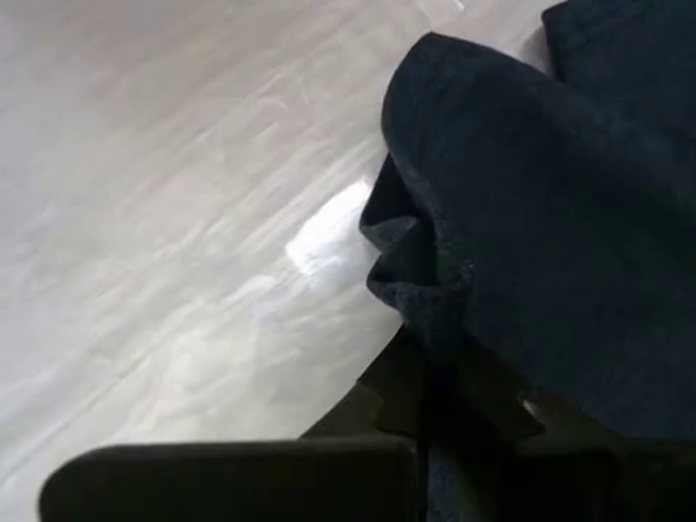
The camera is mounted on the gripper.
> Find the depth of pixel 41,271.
approx. 7.8 in
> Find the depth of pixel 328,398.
approx. 7.5 in
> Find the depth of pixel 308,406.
approx. 7.5 in
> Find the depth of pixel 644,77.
approx. 7.6 in
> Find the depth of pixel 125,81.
approx. 8.1 in
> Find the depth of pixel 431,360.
approx. 3.4 in
